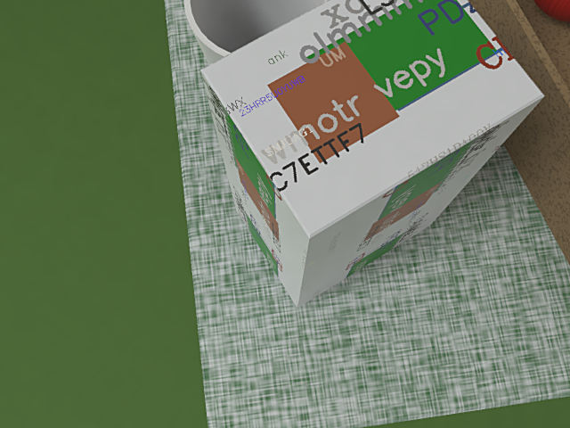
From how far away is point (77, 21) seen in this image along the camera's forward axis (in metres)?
1.453

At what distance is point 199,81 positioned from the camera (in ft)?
1.261

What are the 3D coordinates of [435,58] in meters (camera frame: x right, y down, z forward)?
(0.050, -0.051, 0.204)

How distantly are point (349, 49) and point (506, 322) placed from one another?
0.678ft

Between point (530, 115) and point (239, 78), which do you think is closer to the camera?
point (239, 78)

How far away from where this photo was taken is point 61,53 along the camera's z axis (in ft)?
4.694

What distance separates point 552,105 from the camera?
0.311 meters

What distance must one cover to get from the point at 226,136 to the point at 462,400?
0.659 ft

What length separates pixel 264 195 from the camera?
22.5 cm

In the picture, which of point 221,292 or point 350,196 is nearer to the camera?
point 350,196

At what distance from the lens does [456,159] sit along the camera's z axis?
8.35 inches

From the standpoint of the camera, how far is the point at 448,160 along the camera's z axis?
0.677ft

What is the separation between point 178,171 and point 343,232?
3.844 feet

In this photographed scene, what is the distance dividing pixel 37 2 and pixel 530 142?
1.410m

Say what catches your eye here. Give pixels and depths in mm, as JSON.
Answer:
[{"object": "box", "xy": [360, 128], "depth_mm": 197}]

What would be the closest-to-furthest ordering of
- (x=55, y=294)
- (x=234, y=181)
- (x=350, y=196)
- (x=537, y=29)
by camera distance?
(x=350, y=196), (x=234, y=181), (x=537, y=29), (x=55, y=294)

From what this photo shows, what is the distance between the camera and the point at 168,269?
129.3cm

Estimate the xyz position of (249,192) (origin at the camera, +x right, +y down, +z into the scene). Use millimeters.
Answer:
(-15, -9, 259)
